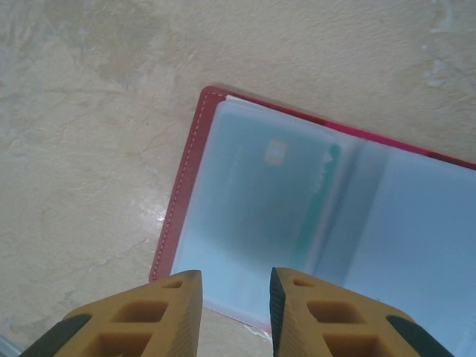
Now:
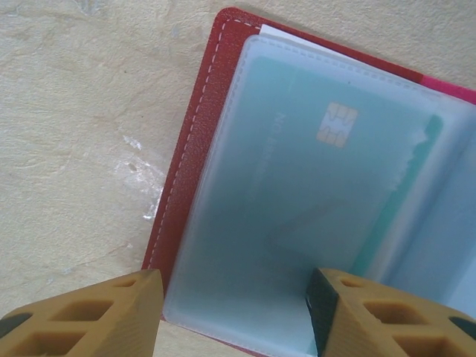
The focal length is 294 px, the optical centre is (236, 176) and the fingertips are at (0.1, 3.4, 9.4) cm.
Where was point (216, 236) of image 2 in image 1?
[203, 228]
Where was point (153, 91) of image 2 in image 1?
[164, 136]
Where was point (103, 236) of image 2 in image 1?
[129, 235]
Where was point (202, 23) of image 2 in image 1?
[194, 94]
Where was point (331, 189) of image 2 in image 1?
[276, 193]
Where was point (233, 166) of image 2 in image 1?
[212, 181]
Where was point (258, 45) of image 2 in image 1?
[225, 107]
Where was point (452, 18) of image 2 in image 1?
[340, 88]
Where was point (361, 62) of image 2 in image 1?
[288, 115]
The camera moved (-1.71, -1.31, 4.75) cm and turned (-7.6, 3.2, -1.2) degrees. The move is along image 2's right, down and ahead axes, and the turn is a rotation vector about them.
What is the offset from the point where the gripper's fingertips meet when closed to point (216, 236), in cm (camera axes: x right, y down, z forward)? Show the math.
Match in image 1: (203, 228)
Lens distortion: small
With the camera's turn undone = (203, 228) rotated by (7.6, -3.2, 1.2) degrees = (186, 188)
Shift in y = 188 − 236 = -48 px
Pixels from centre = 188 − 176 = 12 px
Depth = (focal length × move down − pixels from centre × move ahead) / shift = (294 × (-1.31) − 12 × 4.75) / (-48) = (-385.14 − 57) / (-48) = -442.14 / (-48) = 9.2 cm
Right of the camera = (x − centre x) × depth / focal length = (216 − 236) × 9.2 / 294 = -0.6 cm
Down from the camera = (y − centre y) × depth / focal length = (236 − 176) × 9.2 / 294 = 1.9 cm
From the fingertips = (right, down, depth) − fingertips = (-0.6, 1.9, 9.2) − (0.1, 3.4, 9.4) = (-0.7, -1.5, -0.2) cm
Between the fingers? maybe
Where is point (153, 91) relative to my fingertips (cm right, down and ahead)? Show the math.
Match in image 1: (164, 136)
Lens distortion: small
With the camera's turn undone = (164, 136) rotated by (7.6, -3.2, 1.2) degrees = (145, 93)
Shift in x = 145 − 153 = -8 px, too small to triangulate
Depth ≈ 9.4 cm
Right of the camera = (x − centre x) × depth / focal length = (153 − 236) × 9.4 / 294 = -2.7 cm
Down from the camera = (y − centre y) × depth / focal length = (91 − 176) × 9.4 / 294 = -2.7 cm
From the fingertips = (right, down, depth) − fingertips = (-2.7, -2.7, 9.4) − (0.1, 3.4, 9.4) = (-2.8, -6.1, 0.0) cm
Between the fingers? no
